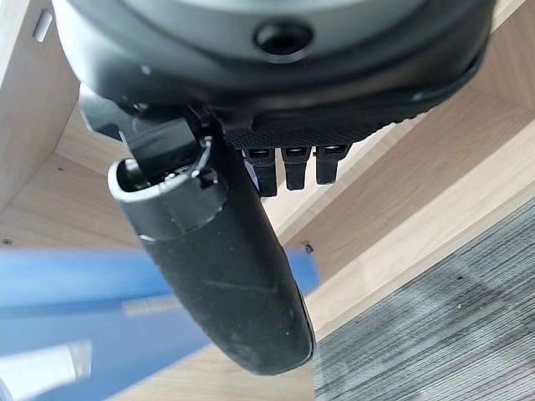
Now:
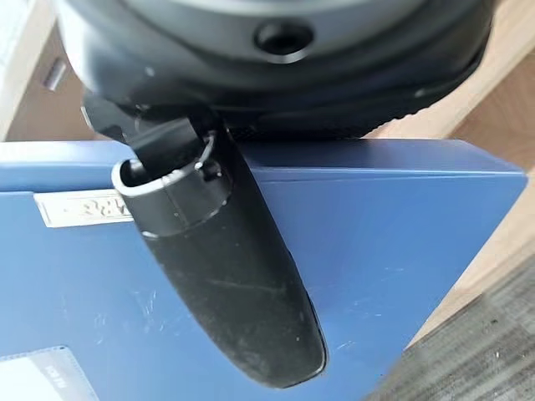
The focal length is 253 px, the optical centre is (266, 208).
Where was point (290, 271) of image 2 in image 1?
on the gripper
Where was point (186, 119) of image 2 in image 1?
on the gripper
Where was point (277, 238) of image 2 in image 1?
on the gripper
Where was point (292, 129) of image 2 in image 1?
on the gripper
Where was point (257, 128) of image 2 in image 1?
on the gripper
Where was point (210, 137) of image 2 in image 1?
on the gripper
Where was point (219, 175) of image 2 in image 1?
on the gripper
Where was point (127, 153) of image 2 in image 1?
on the gripper
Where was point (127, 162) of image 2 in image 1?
on the gripper
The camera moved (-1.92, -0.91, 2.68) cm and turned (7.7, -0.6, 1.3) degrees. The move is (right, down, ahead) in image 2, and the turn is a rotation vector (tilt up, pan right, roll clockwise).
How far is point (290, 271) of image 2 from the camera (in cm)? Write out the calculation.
In image 1: it moves with the camera, so can't triangulate
Estimated depth: about 7.4 cm
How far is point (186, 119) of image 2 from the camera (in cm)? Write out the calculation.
In image 1: it moves with the camera, so can't triangulate
Estimated depth: about 5.6 cm
